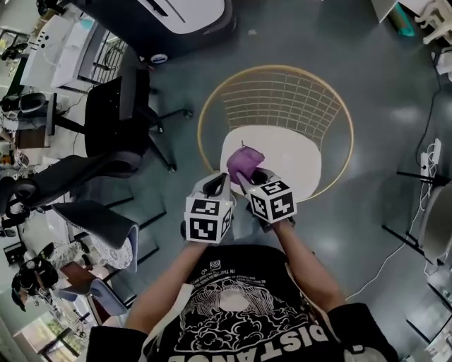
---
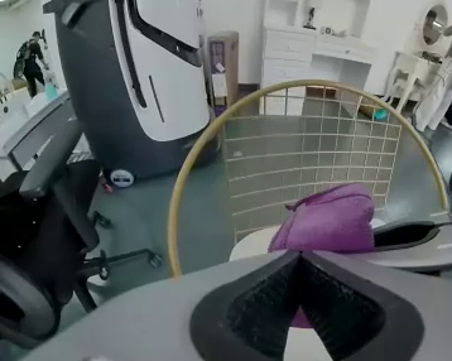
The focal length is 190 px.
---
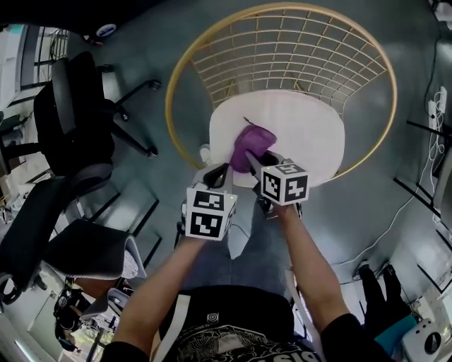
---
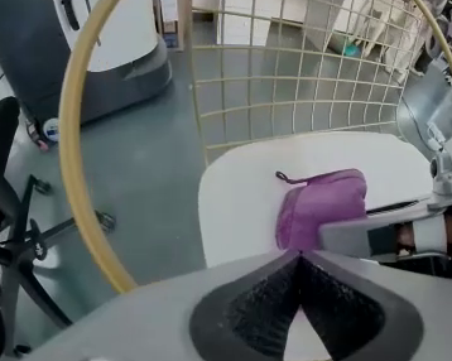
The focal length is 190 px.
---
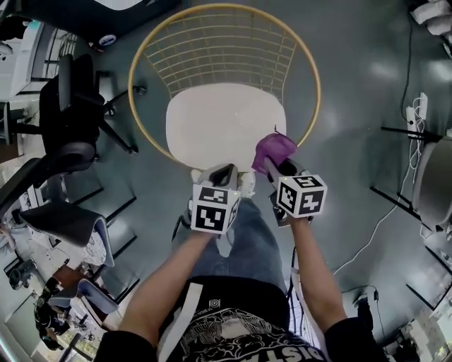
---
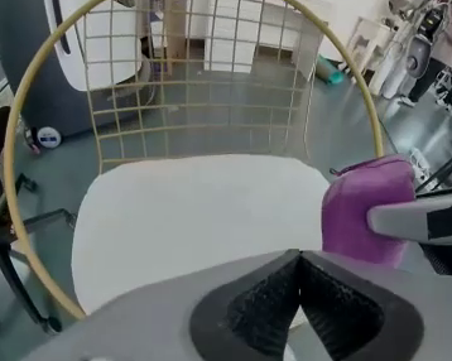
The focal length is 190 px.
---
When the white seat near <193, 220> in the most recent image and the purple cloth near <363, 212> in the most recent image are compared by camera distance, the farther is the white seat.
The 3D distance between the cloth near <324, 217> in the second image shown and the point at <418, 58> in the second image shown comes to 2396 millimeters.
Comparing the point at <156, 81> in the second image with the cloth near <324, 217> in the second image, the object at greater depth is the point at <156, 81> in the second image.
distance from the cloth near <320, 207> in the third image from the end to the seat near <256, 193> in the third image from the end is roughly 76 millimeters
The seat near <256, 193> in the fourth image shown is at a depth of 215 millimeters.
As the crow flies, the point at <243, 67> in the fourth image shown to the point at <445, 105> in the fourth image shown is 2397 millimeters.
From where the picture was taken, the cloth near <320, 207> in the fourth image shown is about 161 millimeters away.
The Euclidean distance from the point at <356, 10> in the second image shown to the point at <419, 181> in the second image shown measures 1778 millimeters.
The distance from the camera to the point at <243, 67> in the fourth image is 1137 millimeters.
